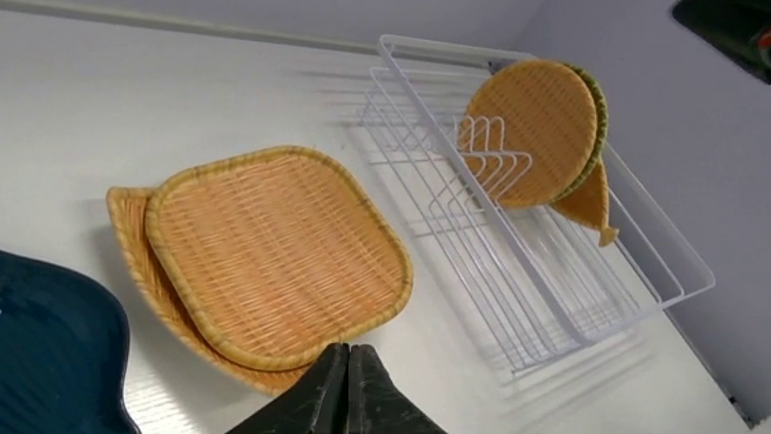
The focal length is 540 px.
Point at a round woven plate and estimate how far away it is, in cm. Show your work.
Location: (544, 104)
Edges: (515, 64), (560, 194)
Apparent size = sqrt((560 - 515)**2 + (194 - 64)**2) = 138 px
Actual size ~ 16.7 cm
Distance from the camera = focal length * actual size / apparent size = 540 * 16.7 / 138 = 65.3 cm
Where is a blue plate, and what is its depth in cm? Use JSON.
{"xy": [26, 338], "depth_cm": 35.3}
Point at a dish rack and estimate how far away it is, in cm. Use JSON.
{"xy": [562, 294], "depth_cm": 68.6}
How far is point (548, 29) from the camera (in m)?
0.914
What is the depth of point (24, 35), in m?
0.510
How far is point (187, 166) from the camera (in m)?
0.514
